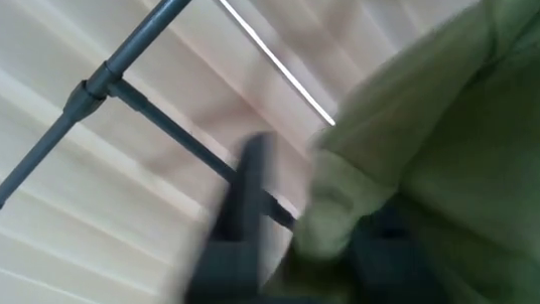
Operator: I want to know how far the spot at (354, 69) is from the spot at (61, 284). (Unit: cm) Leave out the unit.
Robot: 96.6
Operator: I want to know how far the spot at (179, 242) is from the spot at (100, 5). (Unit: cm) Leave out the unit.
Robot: 59.5
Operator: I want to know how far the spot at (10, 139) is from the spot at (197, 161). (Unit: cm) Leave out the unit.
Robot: 36.8
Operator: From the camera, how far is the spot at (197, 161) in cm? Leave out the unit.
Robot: 72.8
